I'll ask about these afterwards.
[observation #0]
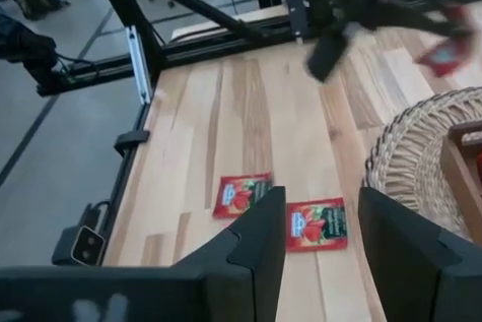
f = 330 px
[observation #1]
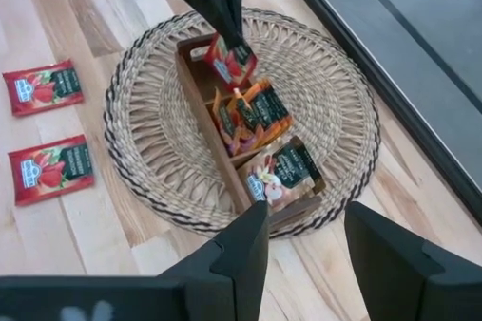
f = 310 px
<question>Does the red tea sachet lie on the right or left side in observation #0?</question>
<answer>right</answer>
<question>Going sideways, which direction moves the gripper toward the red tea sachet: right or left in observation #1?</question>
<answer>left</answer>
